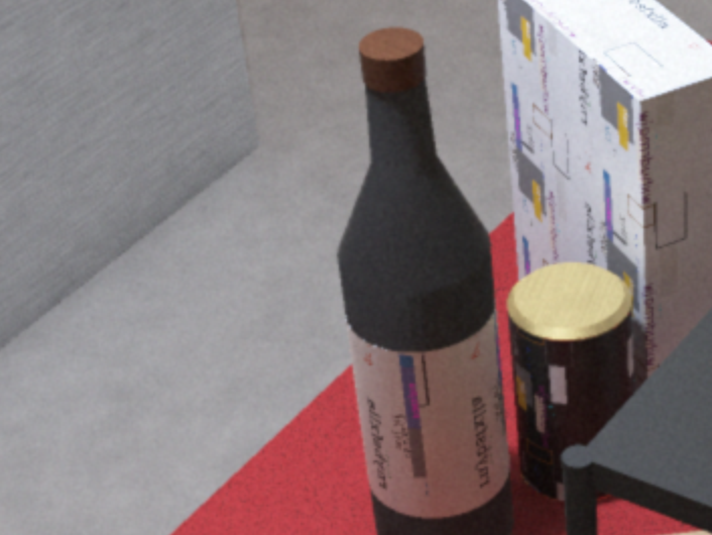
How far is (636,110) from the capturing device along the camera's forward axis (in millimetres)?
1015

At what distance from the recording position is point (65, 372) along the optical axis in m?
2.731

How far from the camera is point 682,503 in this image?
72.6 cm

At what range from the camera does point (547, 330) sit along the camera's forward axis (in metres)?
1.044

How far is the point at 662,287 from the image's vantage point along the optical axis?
108.1 centimetres

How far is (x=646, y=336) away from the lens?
43.10 inches

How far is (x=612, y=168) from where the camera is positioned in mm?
1066

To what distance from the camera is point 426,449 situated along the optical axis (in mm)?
1030
